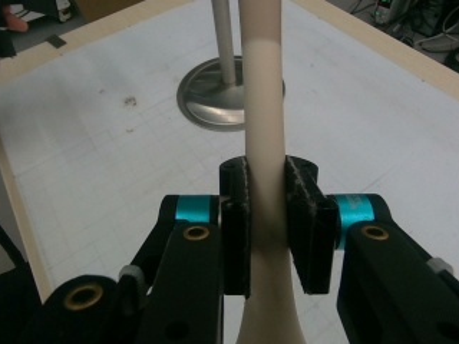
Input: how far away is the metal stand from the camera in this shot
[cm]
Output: 42.1 cm.
